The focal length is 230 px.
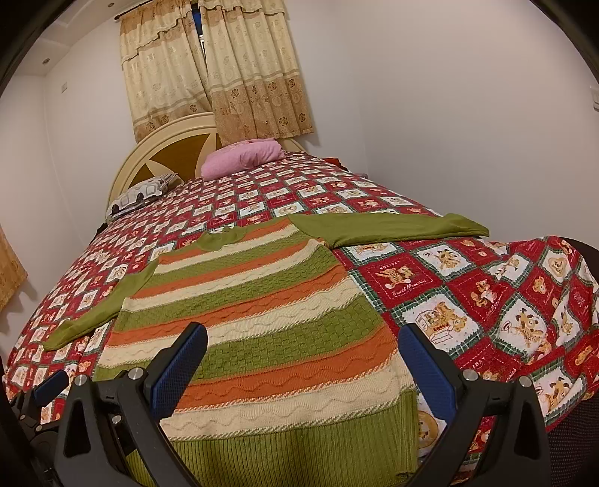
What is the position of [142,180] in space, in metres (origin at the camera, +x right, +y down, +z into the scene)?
(-1.364, -0.667, 1.548)

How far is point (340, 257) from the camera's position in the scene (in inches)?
14.39

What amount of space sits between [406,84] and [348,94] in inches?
28.54

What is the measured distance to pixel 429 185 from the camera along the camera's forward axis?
4.612 feet

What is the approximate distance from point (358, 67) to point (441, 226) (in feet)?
6.263

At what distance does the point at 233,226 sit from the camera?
601 mm

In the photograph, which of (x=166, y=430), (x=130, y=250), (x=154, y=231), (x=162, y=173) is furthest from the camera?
(x=162, y=173)

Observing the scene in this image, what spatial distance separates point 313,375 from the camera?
0.674 ft

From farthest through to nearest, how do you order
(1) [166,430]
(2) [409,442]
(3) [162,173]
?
(3) [162,173]
(1) [166,430]
(2) [409,442]

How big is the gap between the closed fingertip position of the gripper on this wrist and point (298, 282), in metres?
0.196

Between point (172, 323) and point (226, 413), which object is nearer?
point (226, 413)

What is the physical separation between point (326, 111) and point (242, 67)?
84.0 cm

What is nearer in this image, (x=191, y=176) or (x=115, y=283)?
(x=115, y=283)

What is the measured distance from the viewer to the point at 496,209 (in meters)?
0.905

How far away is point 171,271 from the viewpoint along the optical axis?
0.443m

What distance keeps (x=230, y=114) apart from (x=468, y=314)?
6.292ft

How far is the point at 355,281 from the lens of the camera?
11.81 inches

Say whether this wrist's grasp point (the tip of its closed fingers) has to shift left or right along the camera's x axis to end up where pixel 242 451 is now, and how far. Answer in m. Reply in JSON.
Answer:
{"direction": "left", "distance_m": 0.055}

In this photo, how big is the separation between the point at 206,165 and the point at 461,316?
147.9 centimetres

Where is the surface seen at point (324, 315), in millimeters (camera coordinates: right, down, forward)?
(26, 66, 263)

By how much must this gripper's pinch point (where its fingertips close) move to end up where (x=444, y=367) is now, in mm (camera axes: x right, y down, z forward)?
(54, 5, -60)

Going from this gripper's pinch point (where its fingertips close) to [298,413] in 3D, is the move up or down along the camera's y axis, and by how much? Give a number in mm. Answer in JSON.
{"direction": "down", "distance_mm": 104}

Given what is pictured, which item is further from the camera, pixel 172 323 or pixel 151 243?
pixel 151 243

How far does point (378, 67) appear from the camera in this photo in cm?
123.9

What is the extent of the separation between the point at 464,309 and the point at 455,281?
5.0 centimetres

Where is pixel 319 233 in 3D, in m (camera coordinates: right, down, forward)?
(0.034, -0.046, 0.433)

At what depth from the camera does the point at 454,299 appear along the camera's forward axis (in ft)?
0.785
